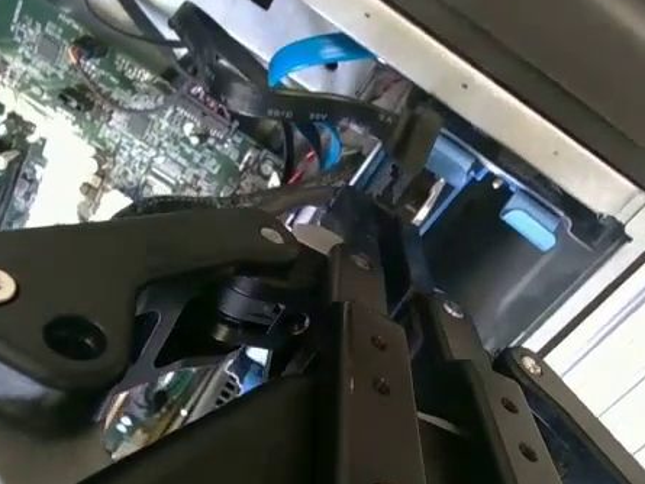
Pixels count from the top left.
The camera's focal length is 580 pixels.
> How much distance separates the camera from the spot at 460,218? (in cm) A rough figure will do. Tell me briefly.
Approximately 20 cm.
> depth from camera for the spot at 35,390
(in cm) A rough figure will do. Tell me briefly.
Estimated at 7 cm.
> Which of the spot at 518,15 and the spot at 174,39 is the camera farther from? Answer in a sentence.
My answer is the spot at 174,39.
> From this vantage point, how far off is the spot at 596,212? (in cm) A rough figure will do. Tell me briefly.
About 15 cm.
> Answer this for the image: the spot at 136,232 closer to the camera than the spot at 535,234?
yes
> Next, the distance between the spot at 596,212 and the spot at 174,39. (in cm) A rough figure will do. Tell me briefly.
Roughly 24 cm.
